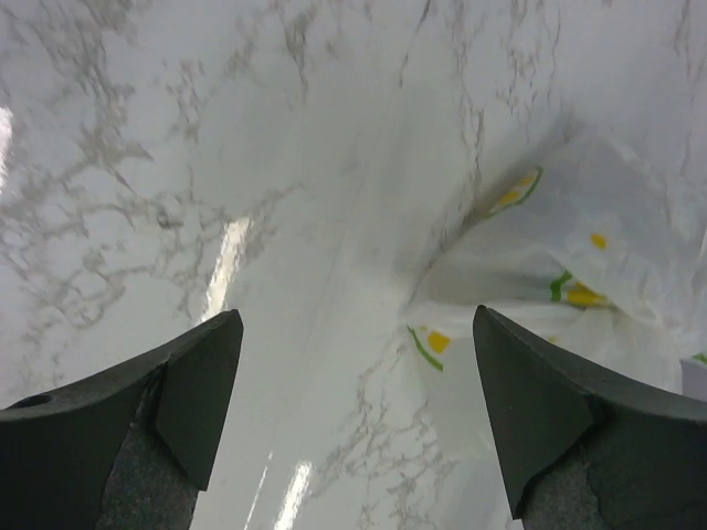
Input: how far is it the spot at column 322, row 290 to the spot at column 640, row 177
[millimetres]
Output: 230
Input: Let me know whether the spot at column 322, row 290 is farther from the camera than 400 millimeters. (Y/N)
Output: N
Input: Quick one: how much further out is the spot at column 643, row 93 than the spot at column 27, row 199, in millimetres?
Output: 176
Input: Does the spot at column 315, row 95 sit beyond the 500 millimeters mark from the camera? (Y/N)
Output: N
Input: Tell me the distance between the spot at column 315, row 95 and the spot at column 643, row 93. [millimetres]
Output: 319
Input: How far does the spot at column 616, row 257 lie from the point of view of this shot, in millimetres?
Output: 270
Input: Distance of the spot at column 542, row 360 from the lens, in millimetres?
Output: 102
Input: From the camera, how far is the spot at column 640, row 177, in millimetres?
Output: 289
